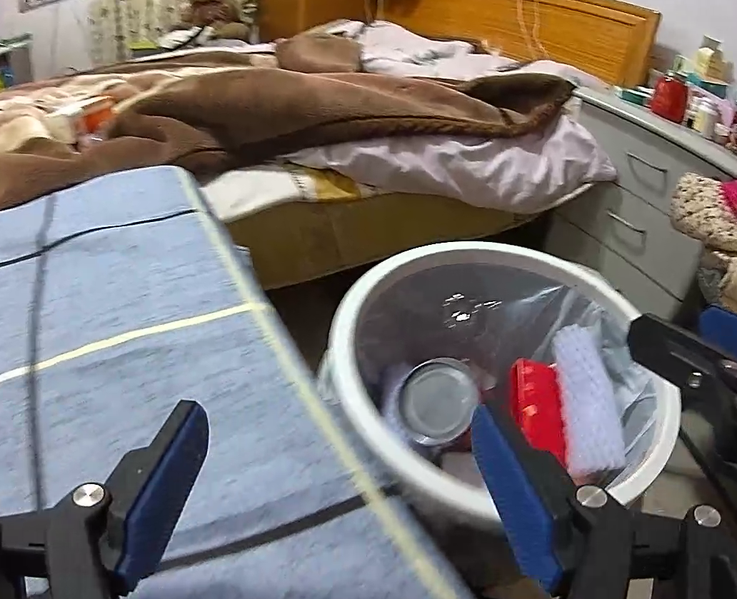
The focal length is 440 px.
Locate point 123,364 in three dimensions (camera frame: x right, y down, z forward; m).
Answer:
(-0.146, 0.040, 0.232)

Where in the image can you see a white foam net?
[588, 399]

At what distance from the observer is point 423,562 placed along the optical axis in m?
0.17

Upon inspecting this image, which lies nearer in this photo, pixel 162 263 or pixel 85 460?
pixel 85 460

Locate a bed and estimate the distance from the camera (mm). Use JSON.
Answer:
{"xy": [344, 121], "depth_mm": 680}

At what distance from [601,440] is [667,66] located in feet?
3.93

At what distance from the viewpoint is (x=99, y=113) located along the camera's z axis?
70.0 centimetres

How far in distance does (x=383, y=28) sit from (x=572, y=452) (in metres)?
1.76

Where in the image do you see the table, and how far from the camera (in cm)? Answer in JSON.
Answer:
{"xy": [58, 370], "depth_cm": 22.1}

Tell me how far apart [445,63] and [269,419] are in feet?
4.23

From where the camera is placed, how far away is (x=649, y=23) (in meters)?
0.81

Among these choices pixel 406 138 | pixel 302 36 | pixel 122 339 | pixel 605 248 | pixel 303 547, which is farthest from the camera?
pixel 302 36

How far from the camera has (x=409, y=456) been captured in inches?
7.87

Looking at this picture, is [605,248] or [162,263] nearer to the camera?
[162,263]

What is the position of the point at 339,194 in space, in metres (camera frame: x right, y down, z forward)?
(-0.046, -0.169, 0.696)

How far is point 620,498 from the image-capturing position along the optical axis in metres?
0.18

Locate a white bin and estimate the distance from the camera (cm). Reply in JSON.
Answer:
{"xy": [344, 320], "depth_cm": 27.0}

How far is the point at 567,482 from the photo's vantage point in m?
0.08

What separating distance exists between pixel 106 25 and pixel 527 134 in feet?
7.64

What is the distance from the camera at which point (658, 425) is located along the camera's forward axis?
22.3 centimetres

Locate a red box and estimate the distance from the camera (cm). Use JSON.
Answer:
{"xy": [537, 407], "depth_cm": 28.3}

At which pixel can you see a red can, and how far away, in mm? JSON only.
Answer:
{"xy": [433, 403], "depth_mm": 248}

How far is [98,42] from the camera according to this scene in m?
1.81
